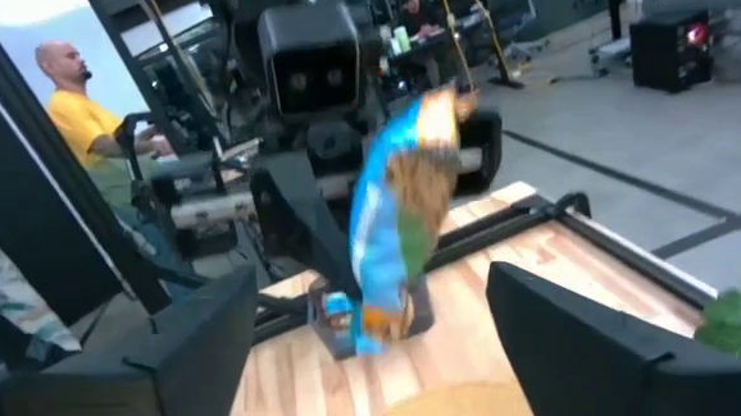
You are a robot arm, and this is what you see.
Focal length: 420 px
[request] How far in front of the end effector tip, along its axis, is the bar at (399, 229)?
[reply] Around 1.1 in to go.
